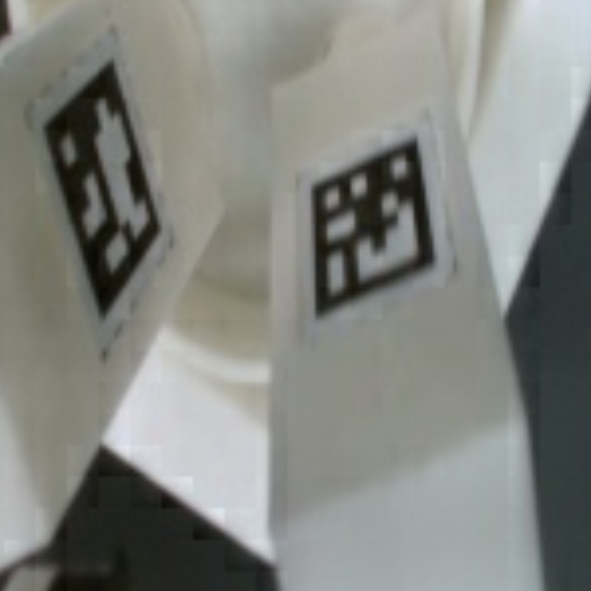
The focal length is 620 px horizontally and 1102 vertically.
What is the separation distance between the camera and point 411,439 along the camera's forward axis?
0.085 metres

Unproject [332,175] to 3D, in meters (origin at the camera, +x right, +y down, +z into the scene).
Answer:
(0.007, -0.013, 0.117)

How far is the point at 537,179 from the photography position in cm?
14.0

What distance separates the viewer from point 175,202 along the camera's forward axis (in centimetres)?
13.4

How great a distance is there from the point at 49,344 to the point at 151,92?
0.043 metres

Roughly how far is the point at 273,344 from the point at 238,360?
58 millimetres

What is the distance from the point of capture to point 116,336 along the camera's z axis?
0.375ft

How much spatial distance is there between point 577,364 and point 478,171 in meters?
0.068

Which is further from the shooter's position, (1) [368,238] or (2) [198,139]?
(2) [198,139]

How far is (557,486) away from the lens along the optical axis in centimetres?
19.4

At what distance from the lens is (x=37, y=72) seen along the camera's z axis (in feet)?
0.353

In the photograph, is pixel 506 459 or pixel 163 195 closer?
pixel 506 459

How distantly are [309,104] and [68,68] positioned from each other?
45 millimetres

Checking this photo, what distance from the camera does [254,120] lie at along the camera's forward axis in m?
0.166

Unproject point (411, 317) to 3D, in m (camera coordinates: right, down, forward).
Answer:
(0.018, 0.002, 0.095)

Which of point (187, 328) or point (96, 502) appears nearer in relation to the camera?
point (187, 328)

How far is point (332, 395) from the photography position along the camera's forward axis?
0.308 feet
